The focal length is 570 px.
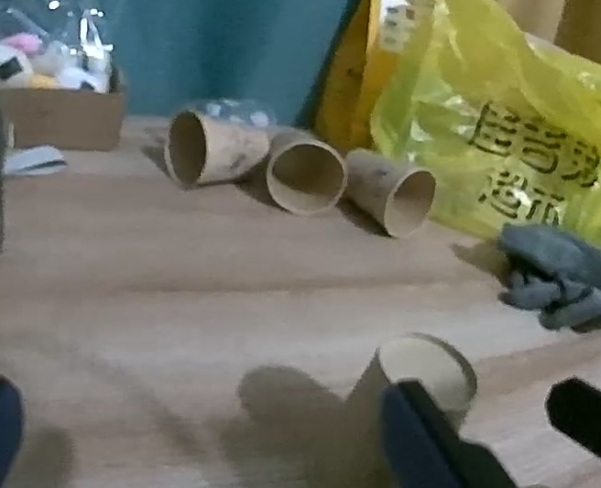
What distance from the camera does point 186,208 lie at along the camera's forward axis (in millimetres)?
488

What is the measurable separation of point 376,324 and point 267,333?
89 millimetres

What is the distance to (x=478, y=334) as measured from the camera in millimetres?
436

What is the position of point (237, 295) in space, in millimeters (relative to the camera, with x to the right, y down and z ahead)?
(-45, 37, 400)

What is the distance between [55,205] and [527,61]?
1.528ft

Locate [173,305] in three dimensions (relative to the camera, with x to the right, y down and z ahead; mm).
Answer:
(-84, 41, 369)

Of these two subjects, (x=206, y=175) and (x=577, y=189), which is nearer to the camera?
(x=206, y=175)

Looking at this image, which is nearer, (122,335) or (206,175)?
(122,335)

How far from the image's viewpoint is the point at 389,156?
0.604 metres

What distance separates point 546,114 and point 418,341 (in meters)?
0.391

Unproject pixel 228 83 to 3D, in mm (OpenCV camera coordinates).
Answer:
(-87, -203, 690)

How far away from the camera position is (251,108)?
0.594 meters

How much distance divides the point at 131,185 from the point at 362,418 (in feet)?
1.110

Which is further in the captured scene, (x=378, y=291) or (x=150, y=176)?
(x=150, y=176)

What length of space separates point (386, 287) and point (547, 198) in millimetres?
241

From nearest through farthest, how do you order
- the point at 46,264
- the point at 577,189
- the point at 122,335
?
the point at 122,335, the point at 46,264, the point at 577,189

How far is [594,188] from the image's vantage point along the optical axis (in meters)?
0.551

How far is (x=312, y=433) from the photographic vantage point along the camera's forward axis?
1.011 feet

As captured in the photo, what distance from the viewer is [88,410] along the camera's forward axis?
27.4cm

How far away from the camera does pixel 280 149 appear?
50.6 centimetres

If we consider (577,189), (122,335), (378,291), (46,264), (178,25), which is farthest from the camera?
(178,25)

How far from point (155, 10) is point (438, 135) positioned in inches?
14.11

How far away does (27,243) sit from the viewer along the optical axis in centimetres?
38.0
